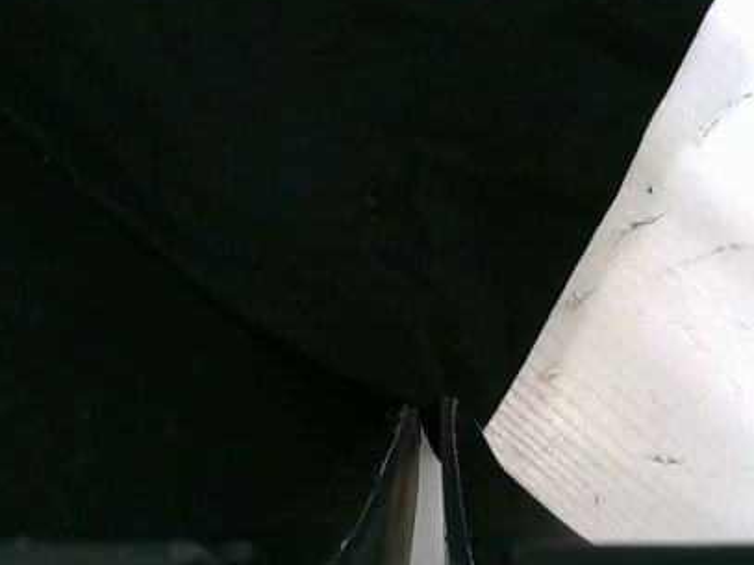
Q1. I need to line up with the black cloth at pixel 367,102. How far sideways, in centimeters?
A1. Left by 1.7 centimeters

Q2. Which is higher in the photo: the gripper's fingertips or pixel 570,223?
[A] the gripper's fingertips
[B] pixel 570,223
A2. [B]

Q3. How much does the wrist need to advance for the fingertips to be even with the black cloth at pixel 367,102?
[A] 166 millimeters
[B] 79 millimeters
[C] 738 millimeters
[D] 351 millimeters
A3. [B]

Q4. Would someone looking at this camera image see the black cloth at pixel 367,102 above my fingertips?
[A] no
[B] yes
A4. [B]

